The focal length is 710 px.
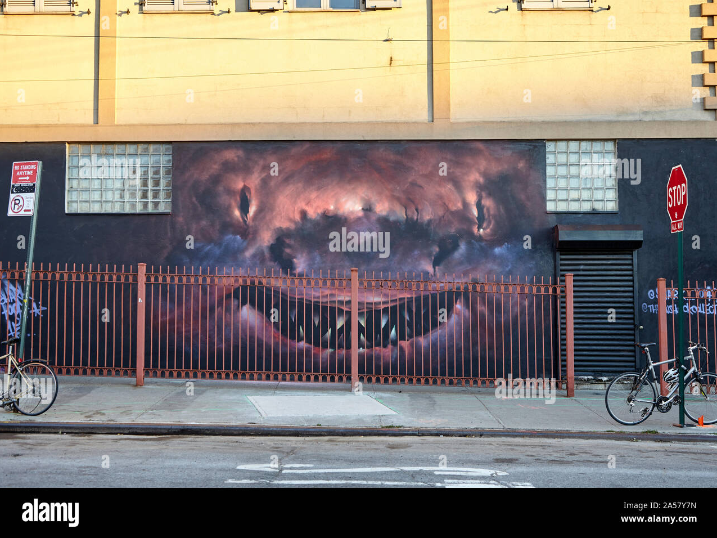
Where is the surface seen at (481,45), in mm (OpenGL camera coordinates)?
(2536, 4613, -14599)

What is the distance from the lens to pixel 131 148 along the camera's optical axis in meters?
14.8

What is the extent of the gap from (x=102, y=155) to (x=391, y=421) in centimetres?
887

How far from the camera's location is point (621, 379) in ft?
32.6

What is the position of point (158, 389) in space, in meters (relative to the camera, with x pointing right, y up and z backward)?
(-3.44, -2.07, -12.16)

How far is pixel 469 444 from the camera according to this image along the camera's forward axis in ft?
28.4

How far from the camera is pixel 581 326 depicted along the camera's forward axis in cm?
1421

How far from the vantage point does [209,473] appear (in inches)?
260

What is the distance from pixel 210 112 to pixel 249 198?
1.95 metres

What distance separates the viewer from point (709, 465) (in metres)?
7.73

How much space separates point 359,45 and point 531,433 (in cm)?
882

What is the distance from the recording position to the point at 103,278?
14.7m

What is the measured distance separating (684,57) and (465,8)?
15.1 feet

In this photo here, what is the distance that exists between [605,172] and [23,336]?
1121cm

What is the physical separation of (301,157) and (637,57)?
284 inches

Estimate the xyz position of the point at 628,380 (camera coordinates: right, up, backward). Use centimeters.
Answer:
(385, -159, -1005)

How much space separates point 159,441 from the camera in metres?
8.42

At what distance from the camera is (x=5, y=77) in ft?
48.2
